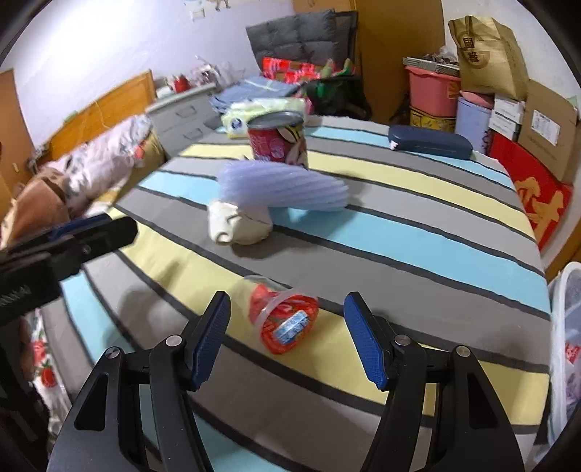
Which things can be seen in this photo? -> Gripper fingers, a table, a can, a crumpled white item, a purple item, a black case, boxes and bags
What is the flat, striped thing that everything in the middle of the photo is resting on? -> A cloth-covered table
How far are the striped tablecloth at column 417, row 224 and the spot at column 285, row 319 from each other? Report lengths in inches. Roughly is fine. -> 6
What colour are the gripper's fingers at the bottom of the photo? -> The gripper's fingers are black.
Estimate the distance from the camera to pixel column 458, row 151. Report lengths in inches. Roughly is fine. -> 10
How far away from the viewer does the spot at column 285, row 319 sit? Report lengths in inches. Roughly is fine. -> 5
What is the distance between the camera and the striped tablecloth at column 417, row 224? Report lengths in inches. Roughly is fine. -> 7
